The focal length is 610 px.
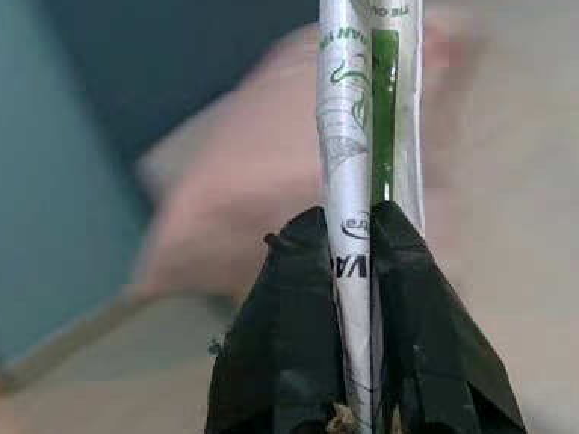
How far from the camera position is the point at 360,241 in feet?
0.280

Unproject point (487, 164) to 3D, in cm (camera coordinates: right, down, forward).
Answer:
(26.0, -7.0, 79.9)

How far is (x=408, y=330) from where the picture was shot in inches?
2.82

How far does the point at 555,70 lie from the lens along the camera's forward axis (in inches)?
35.34

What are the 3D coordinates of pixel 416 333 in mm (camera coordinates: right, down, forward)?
(14, 13, 71)

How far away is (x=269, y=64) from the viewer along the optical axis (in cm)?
88.9

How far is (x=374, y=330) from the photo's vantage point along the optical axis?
0.080 metres

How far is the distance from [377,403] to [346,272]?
1.7cm

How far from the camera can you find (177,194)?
2.497 feet

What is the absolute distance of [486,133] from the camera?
839mm

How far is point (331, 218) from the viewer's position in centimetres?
8.9

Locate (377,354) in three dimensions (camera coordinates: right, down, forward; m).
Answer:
(0.011, 0.017, 0.079)

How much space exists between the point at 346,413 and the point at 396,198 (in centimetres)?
6.6

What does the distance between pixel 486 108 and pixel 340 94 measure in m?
0.841

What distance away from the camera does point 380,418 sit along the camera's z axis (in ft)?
0.252
